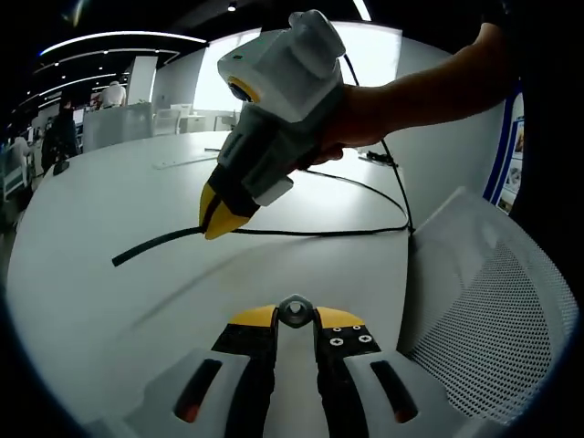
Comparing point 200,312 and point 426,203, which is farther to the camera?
point 426,203

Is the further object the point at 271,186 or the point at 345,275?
the point at 345,275

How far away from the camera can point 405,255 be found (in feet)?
0.98

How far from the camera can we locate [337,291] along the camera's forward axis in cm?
20.3

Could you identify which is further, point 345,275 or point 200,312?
point 345,275

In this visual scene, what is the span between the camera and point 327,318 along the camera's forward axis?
0.304 feet

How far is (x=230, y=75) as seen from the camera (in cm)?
9.1

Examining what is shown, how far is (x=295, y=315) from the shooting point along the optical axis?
11.8 cm

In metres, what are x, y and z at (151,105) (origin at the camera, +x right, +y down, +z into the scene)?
(-0.822, -0.667, 0.724)

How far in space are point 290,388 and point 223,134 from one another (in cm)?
123.7

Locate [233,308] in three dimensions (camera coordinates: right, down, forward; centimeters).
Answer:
(-5.6, 7.9, 15.6)

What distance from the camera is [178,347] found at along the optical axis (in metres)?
0.11

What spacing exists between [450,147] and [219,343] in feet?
9.03

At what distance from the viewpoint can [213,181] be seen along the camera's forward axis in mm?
166

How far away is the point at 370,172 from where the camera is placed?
0.94 m

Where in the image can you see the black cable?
(154, 244)

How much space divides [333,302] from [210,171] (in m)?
0.42

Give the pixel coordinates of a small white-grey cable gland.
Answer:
(296, 310)

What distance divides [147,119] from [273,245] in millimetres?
1101
